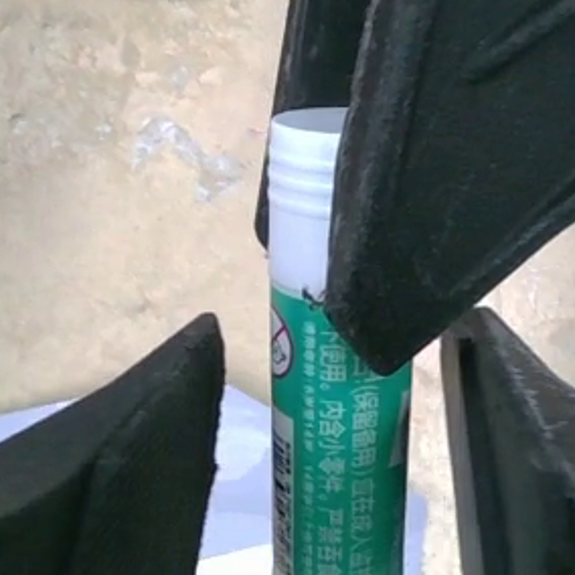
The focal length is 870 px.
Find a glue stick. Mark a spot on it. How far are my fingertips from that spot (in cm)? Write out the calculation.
Where the fingertips would meet: at (347, 323), depth ≈ 14.8 cm
Glue stick: at (341, 405), depth ≈ 10.7 cm
Ahead = object depth - fingertip depth = 10.7 - 14.8 = -4.1 cm
Right of the fingertips ≈ 0.1 cm
Down from the fingertips ≈ 0.4 cm
Distance = √(ahead² + right² + down²) = √((-4.1)² + 0.1² + 0.4²) = 4.1 cm
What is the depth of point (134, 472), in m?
0.09
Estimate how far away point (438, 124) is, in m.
0.10
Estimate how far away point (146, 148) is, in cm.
43.6
